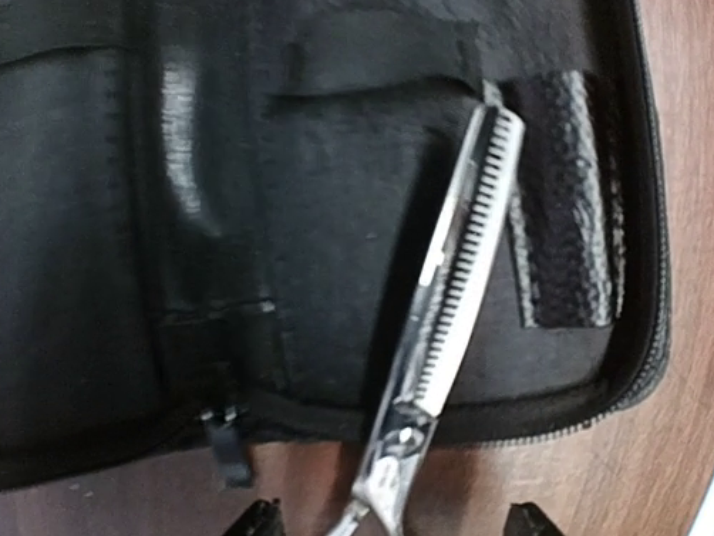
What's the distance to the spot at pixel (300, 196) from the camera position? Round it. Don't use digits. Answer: ten centimetres
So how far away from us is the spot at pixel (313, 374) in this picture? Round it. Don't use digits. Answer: eleven centimetres
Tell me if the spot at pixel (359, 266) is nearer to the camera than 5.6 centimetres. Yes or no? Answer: no
